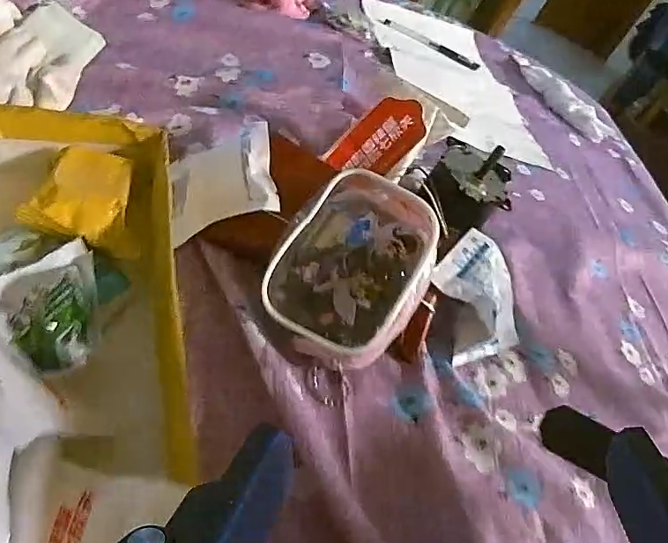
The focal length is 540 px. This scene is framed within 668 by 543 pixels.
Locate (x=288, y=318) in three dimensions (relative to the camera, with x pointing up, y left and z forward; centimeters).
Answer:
(-2.3, 2.3, 26.9)

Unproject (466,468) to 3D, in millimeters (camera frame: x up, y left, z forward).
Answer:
(-106, -69, 271)

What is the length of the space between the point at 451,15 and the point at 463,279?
54.24 inches

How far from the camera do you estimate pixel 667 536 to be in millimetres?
69

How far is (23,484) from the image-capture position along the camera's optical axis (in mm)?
157

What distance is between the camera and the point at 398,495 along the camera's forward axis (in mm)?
246

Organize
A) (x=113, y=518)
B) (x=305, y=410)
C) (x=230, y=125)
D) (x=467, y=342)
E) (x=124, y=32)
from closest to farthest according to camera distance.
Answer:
1. (x=113, y=518)
2. (x=305, y=410)
3. (x=467, y=342)
4. (x=230, y=125)
5. (x=124, y=32)

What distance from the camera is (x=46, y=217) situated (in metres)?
0.240

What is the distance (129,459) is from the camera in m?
0.184

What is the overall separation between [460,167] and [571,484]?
9.08 inches

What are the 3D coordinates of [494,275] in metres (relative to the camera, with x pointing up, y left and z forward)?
(-0.002, -0.097, 0.320)

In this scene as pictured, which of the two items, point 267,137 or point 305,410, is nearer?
point 305,410

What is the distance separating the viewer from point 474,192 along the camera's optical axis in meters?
0.370

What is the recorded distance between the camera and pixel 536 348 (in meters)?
0.357

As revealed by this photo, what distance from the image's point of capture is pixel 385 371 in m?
0.299

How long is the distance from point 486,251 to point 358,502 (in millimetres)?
172

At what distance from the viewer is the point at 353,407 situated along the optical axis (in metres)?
0.275

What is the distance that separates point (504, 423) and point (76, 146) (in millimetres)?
300

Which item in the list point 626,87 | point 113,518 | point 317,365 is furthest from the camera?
point 626,87

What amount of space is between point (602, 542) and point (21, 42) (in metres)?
0.523

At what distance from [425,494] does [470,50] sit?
66.5cm

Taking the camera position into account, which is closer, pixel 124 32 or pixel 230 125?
pixel 230 125

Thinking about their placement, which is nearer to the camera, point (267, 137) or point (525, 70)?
point (267, 137)
